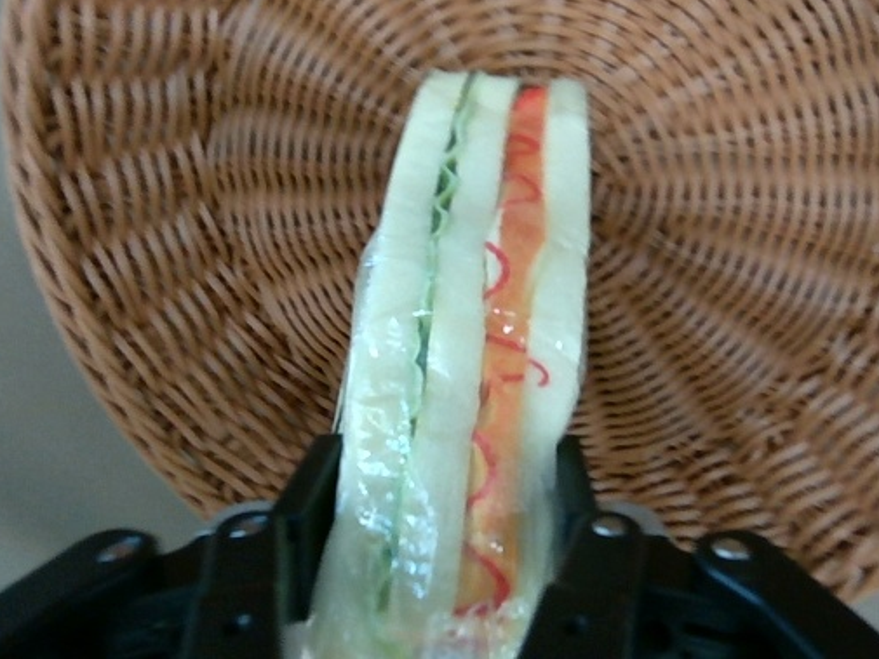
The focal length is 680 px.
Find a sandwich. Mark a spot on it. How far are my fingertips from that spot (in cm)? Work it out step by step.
Where the fingertips would meet: at (450, 467), depth ≈ 16.3 cm
Sandwich: at (470, 381), depth ≈ 14.4 cm
Ahead = object depth - fingertip depth = 14.4 - 16.3 = -1.9 cm
Right of the fingertips ≈ 0.6 cm
Down from the fingertips ≈ -2.5 cm
Total distance = √(ahead² + right² + down²) = √((-1.9)² + 0.6² + (-2.5)²) = 3.2 cm
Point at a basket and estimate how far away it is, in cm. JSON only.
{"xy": [775, 171], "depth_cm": 19.8}
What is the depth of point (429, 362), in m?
0.144
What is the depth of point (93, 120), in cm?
19.5
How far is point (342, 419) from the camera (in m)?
0.145
